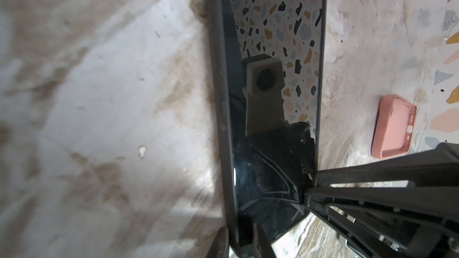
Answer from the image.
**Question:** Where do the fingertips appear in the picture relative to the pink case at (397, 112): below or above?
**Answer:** below

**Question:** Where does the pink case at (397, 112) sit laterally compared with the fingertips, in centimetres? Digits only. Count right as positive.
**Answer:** +22.6

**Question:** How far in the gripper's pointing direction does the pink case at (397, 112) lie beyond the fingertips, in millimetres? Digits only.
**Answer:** 168

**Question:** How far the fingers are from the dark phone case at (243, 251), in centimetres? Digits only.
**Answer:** 1.0

